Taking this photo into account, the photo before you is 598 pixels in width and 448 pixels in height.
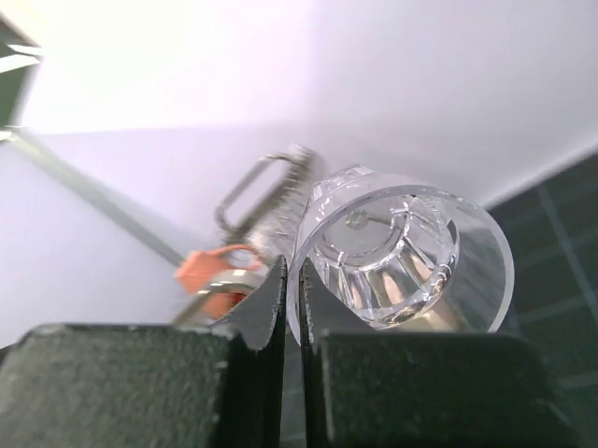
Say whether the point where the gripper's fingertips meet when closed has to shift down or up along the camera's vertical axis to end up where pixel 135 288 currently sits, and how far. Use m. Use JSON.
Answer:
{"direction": "down", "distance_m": 0.162}

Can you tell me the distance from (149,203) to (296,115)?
1.732 feet

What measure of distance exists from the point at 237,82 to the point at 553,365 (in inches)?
28.63

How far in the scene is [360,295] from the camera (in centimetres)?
18.5

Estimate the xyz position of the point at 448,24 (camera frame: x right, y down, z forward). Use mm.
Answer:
(250, -335, 609)

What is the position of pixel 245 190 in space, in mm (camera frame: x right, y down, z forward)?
(-135, -81, 900)

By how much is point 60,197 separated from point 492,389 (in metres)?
1.17

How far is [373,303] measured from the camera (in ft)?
0.60

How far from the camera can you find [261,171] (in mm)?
855

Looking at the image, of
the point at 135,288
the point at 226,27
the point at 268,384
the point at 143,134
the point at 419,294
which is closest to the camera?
the point at 268,384

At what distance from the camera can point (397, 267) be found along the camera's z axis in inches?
7.43

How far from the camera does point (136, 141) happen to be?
0.92 meters

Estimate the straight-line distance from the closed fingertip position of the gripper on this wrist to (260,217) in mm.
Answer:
554

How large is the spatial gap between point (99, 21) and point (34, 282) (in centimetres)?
60.4

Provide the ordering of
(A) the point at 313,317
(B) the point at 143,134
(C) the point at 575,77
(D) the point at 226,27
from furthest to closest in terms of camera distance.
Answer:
(B) the point at 143,134
(D) the point at 226,27
(C) the point at 575,77
(A) the point at 313,317

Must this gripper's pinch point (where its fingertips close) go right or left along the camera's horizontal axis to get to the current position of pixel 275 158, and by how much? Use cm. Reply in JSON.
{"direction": "left", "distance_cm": 5.3}

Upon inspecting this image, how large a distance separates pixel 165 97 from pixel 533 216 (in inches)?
31.65

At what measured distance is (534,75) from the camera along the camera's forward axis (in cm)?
62.0

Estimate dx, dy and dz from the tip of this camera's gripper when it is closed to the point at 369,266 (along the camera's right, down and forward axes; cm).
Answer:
(3.9, 0.5, 4.3)

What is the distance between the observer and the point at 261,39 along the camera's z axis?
700 mm

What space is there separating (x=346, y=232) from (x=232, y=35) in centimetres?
65.4

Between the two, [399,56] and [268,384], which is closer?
[268,384]

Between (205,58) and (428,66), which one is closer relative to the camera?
(428,66)

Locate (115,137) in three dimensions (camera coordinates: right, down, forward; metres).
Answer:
(-0.474, -0.221, 0.930)

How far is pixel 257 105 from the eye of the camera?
2.563ft

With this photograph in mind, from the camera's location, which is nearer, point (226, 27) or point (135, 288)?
point (226, 27)

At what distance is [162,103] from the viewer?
2.742 ft
